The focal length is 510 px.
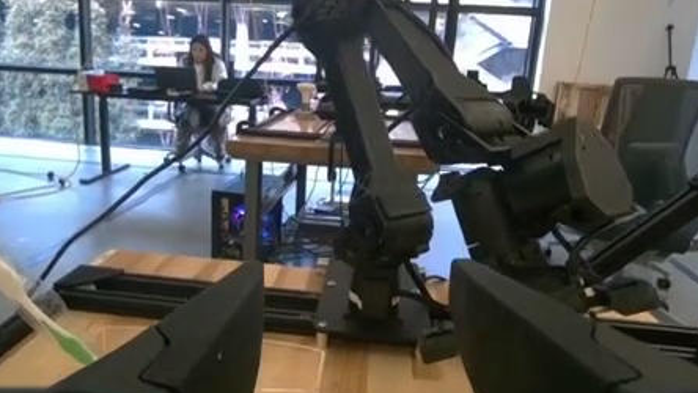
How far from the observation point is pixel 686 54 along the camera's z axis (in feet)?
12.329

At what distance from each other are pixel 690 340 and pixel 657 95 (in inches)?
88.04

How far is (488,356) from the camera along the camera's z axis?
0.090m

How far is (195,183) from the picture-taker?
13.213 ft

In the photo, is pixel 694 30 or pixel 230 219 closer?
pixel 230 219

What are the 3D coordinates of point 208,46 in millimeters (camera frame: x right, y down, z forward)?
(-1147, -1220, 4040)

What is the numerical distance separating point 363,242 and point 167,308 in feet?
0.797

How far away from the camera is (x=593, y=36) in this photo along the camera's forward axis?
12.494 ft

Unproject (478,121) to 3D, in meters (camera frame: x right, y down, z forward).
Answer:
(0.106, -0.062, 0.428)

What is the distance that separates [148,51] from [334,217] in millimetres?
2540

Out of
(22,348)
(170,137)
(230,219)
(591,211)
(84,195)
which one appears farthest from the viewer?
(170,137)

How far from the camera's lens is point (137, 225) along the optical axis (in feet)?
9.960

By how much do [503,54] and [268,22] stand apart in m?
1.933

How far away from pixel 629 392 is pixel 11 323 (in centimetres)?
60.1

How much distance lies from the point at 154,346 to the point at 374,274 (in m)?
0.492

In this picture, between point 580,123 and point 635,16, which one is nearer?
point 580,123

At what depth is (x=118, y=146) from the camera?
171.31 inches

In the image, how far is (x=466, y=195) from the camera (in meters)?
0.434

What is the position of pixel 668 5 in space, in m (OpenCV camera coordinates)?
(2.264, -1.358, 3.705)

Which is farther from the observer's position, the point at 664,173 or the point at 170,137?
the point at 170,137

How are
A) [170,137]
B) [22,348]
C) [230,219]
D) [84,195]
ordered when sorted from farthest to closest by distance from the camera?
1. [170,137]
2. [84,195]
3. [230,219]
4. [22,348]

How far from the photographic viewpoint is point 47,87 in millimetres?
4369

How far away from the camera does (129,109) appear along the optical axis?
14.049ft
